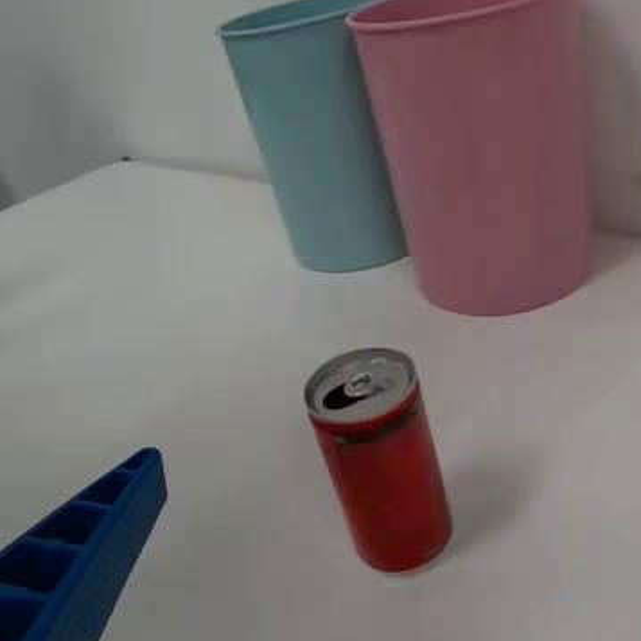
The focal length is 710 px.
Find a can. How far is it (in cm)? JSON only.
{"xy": [376, 442], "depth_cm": 30.6}
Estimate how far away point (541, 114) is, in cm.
46.7
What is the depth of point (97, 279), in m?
0.737
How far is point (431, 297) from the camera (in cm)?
56.4
